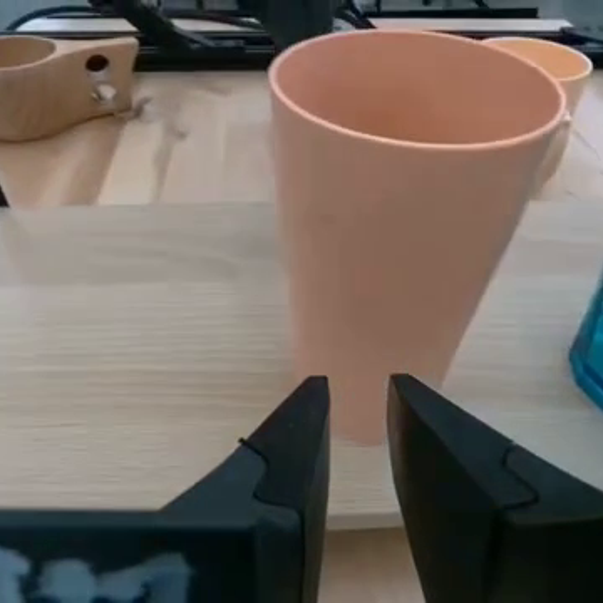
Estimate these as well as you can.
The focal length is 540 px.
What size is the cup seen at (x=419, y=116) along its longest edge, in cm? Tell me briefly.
At full length, the cup seen at (x=419, y=116) measures close to 12.0 cm.
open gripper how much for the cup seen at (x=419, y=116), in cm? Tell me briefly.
From the image, the width of the cup seen at (x=419, y=116) is estimated at 6.3 cm.
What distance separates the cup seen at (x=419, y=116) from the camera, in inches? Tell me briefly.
The distance between the lens and the cup seen at (x=419, y=116) is 6.9 in.
